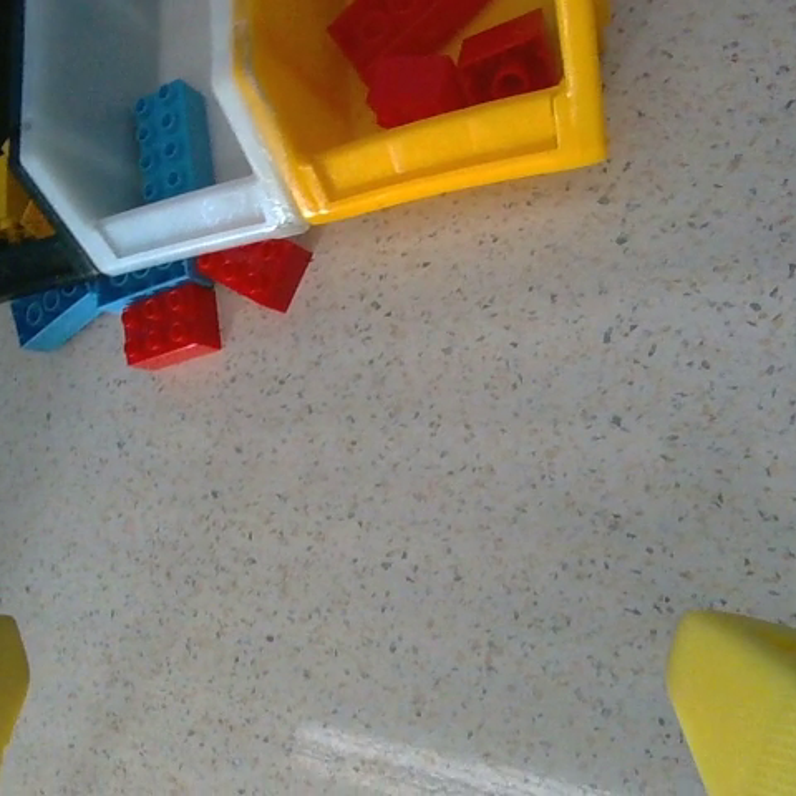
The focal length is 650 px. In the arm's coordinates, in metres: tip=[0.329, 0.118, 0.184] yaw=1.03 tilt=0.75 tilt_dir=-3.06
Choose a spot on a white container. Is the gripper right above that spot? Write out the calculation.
White container: at (93, 53)
Where the gripper would land: (561, 545)
Offset right in the picture ≈ -0.202 m
Offset up in the picture ≈ 0.240 m
Picture right, in the arm's axes = (cos(yaw), sin(yaw)) = (cos(1.03), sin(1.03)) = (0.515, 0.857)
Picture up, in the arm's axes = (-sin(yaw), cos(yaw)) = (-0.857, 0.515)
Move = offset right × picture right + offset up × picture up = -0.202 × (0.515, 0.857) + 0.240 × (-0.857, 0.515) = (-0.310, -0.050) m
New position = tip + move = (0.329, 0.118) + (-0.310, -0.050) = (0.019, 0.068) m
Distance to move = √((-0.310)² + (-0.050)²) = 0.314 m
Lined up (within 0.02 m)? 0.314 ≥ 0.02, so no
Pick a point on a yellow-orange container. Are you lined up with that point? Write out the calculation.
Yellow-orange container: at (344, 166)
Where the gripper would land: (561, 545)
Offset right in the picture ≈ -0.065 m
Offset up in the picture ≈ 0.147 m
Picture right, in the arm's axes = (cos(yaw), sin(yaw)) = (cos(1.03), sin(1.03)) = (0.515, 0.857)
Picture up, in the arm's axes = (-sin(yaw), cos(yaw)) = (-0.857, 0.515)
Move = offset right × picture right + offset up × picture up = -0.065 × (0.515, 0.857) + 0.147 × (-0.857, 0.515) = (-0.159, 0.020) m
New position = tip + move = (0.329, 0.118) + (-0.159, 0.020) = (0.170, 0.138) m
Distance to move = √((-0.159)² + 0.020²) = 0.160 m
Lined up (within 0.02 m)? 0.160 ≥ 0.02, so no
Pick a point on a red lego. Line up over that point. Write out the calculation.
Red lego: at (171, 327)
Where the gripper would land: (561, 545)
Offset right in the picture ≈ -0.173 m
Offset up in the picture ≈ 0.101 m
Picture right, in the arm's axes = (cos(yaw), sin(yaw)) = (cos(1.03), sin(1.03)) = (0.515, 0.857)
Picture up, in the arm's axes = (-sin(yaw), cos(yaw)) = (-0.857, 0.515)
Move = offset right × picture right + offset up × picture up = -0.173 × (0.515, 0.857) + 0.101 × (-0.857, 0.515) = (-0.176, -0.096) m
New position = tip + move = (0.329, 0.118) + (-0.176, -0.096) = (0.153, 0.022) m
Distance to move = √((-0.176)² + (-0.096)²) = 0.200 m
Already lined up (within 0.02 m)? 0.200 ≥ 0.02, so no
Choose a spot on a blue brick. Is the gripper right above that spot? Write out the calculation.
Blue brick: at (53, 315)
Where the gripper would land: (561, 545)
Offset right in the picture ≈ -0.263 m
Offset up in the picture ≈ 0.120 m
Picture right, in the arm's axes = (cos(yaw), sin(yaw)) = (cos(1.03), sin(1.03)) = (0.515, 0.857)
Picture up, in the arm's axes = (-sin(yaw), cos(yaw)) = (-0.857, 0.515)
Move = offset right × picture right + offset up × picture up = -0.263 × (0.515, 0.857) + 0.120 × (-0.857, 0.515) = (-0.238, -0.164) m
New position = tip + move = (0.329, 0.118) + (-0.238, -0.164) = (0.091, -0.046) m
Distance to move = √((-0.238)² + (-0.164)²) = 0.289 m
Lined up (within 0.02 m)? 0.289 ≥ 0.02, so no
